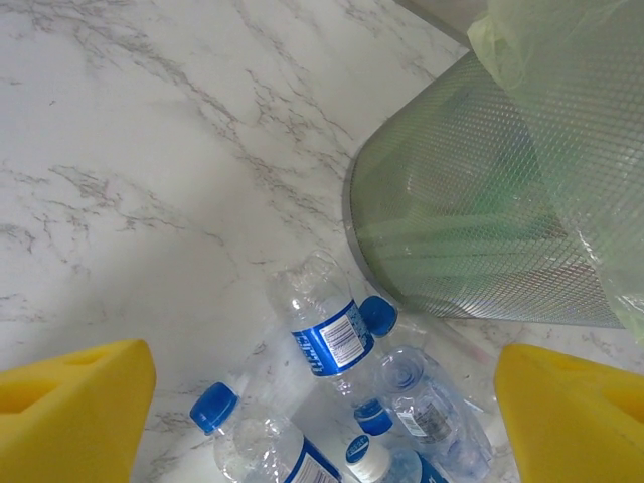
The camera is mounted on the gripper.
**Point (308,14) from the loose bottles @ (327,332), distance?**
32.9cm

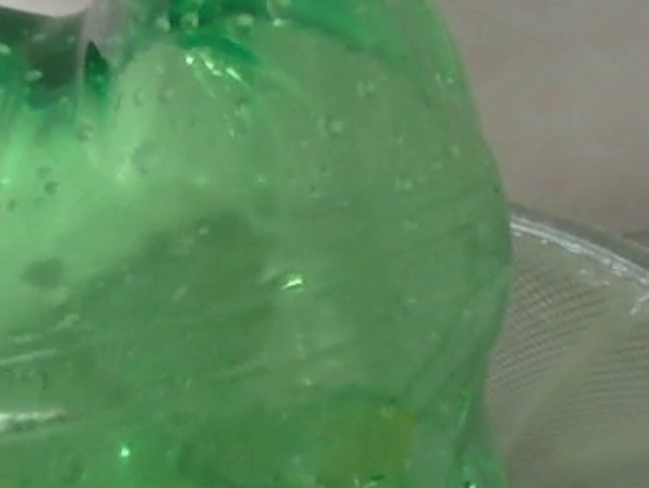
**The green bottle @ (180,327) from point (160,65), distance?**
2.1cm

